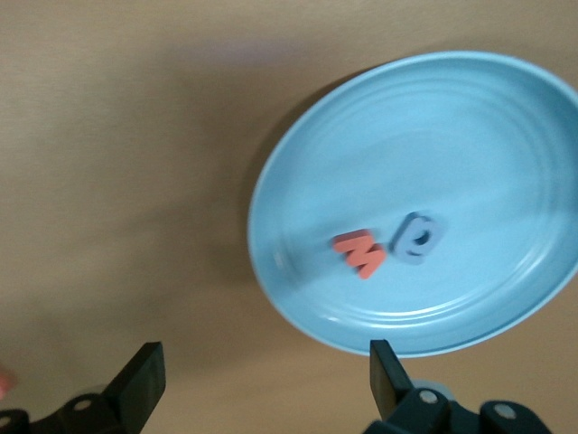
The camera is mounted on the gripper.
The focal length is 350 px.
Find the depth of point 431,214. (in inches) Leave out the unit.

8.5

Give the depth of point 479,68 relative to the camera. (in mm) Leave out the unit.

163

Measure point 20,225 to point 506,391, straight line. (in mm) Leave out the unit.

403

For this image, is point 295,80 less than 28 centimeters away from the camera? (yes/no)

Yes

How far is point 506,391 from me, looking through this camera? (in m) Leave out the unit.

0.303

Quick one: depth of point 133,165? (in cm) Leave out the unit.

20.8

